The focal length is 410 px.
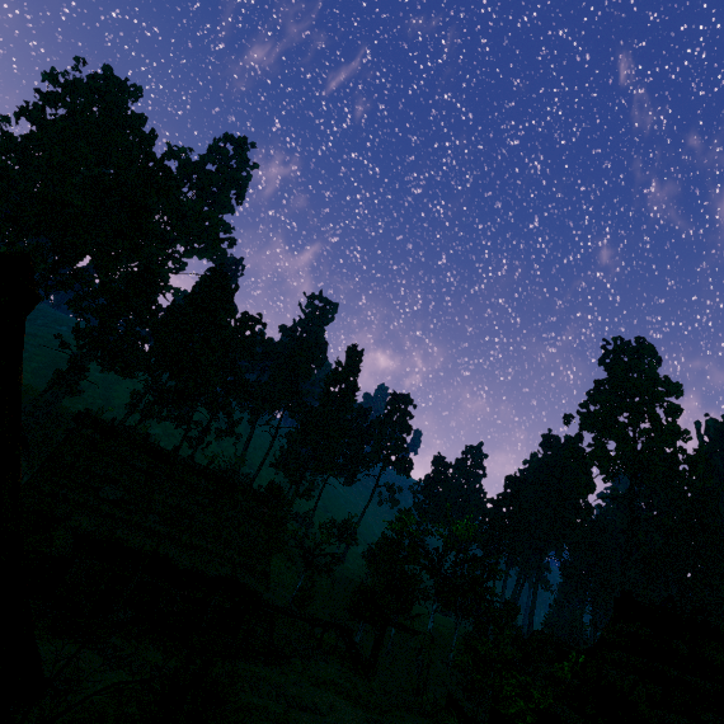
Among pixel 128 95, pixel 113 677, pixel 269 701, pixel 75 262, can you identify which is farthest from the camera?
pixel 128 95

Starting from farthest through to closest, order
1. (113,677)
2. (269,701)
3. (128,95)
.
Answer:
(128,95) > (269,701) > (113,677)

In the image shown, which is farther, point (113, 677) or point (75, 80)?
point (75, 80)

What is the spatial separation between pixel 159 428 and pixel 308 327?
34068 millimetres

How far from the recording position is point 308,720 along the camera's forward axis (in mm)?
16841

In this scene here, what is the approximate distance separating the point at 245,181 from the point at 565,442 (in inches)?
3041

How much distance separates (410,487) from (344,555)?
53.4ft

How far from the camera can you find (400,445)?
7114cm

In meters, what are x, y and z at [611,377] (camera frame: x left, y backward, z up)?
(-40.14, -64.09, -2.58)

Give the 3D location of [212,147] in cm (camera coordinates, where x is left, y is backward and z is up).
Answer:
(2636, -7210, 3799)

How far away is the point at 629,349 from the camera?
68427mm

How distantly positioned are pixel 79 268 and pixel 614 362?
78900 millimetres

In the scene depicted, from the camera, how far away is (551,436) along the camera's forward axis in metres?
76.5

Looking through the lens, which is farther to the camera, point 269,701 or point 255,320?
point 255,320

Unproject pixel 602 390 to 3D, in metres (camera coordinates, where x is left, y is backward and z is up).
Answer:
(-40.06, -66.40, -4.77)

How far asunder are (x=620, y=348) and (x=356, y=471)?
50.3m

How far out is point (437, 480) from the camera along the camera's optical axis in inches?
2824

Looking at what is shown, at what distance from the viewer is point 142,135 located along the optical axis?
6069cm

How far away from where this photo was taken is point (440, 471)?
7343cm

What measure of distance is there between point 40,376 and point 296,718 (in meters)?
80.0

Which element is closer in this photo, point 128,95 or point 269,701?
point 269,701

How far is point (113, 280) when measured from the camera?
4915 cm

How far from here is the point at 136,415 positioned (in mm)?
79296
